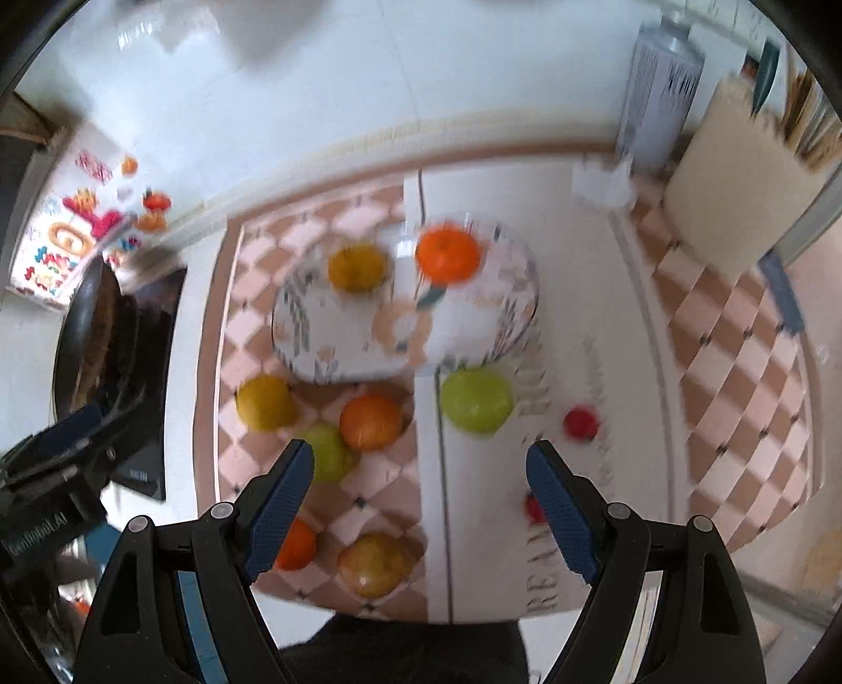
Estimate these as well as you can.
- Given the orange located at (448,255) and the floral plate, return the one farther from the camera.
- The floral plate
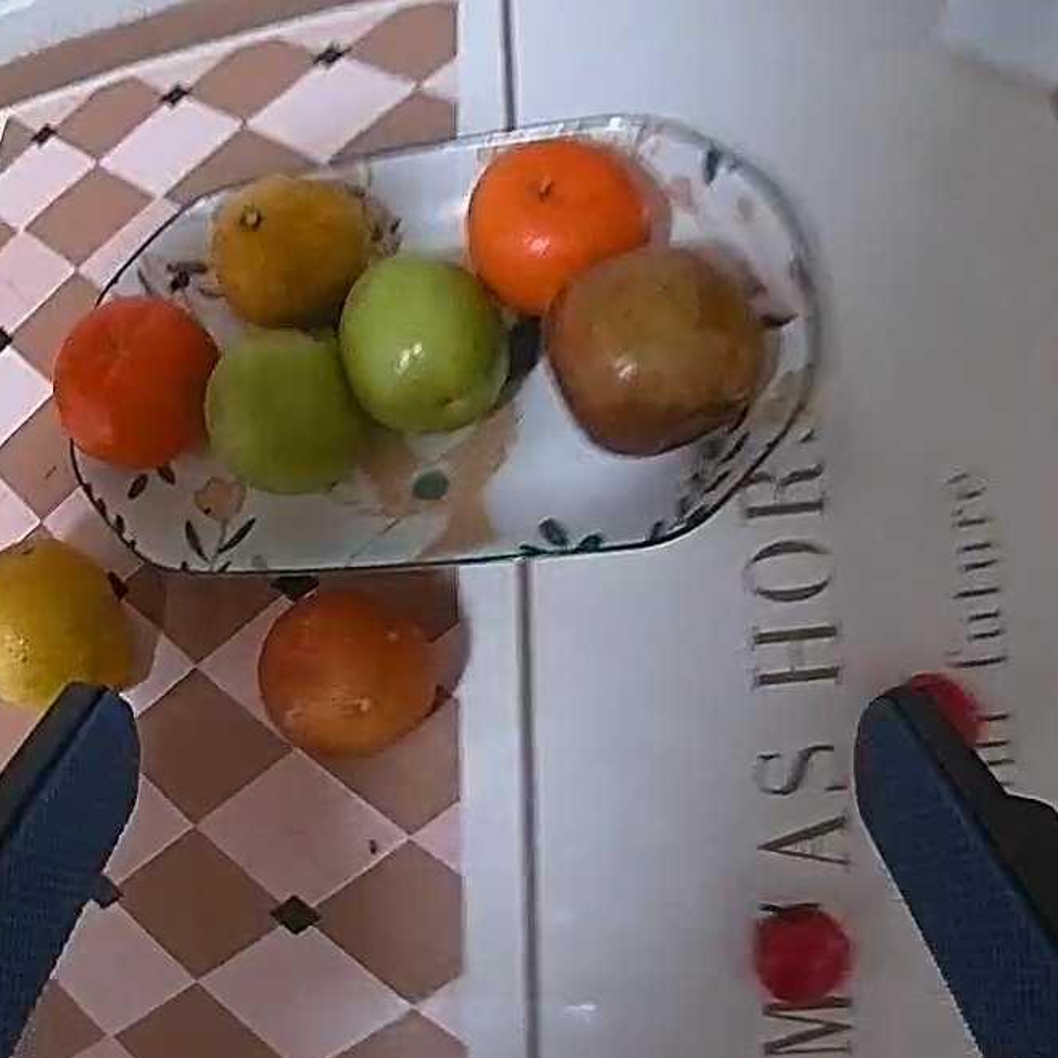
- Given the oval floral plate and the brownish fruit located at (656,343), return the one farther from the camera.
- The oval floral plate
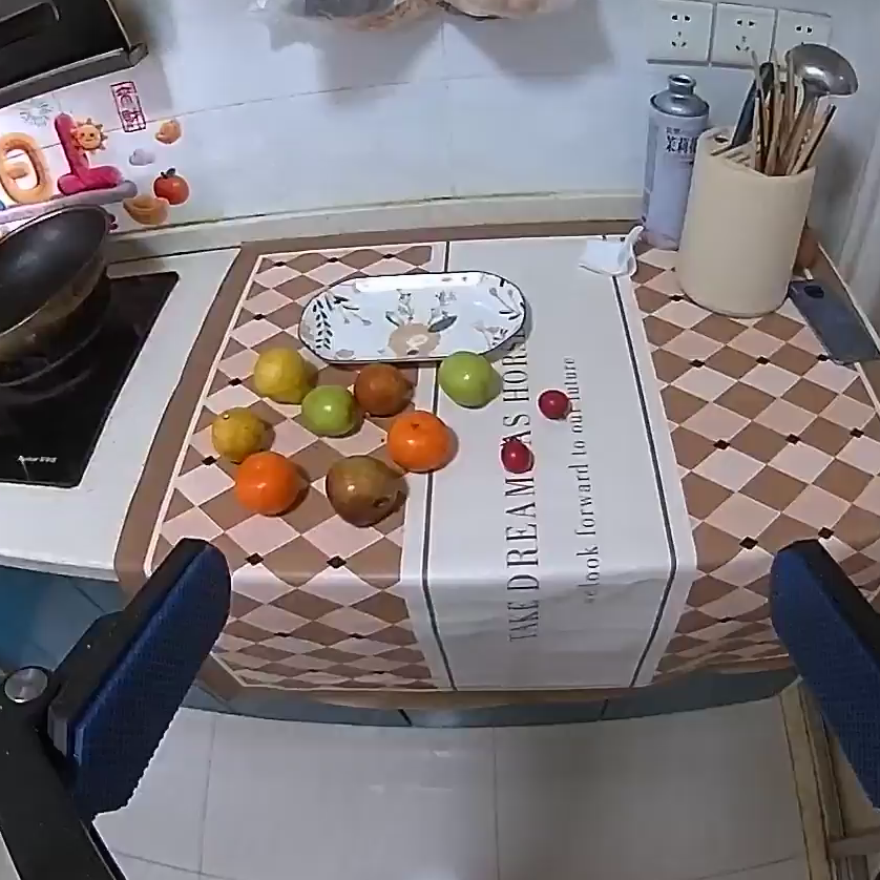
- Given the grey can and the brown round fruit located at (365,490), return the one farther from the camera.
- The grey can
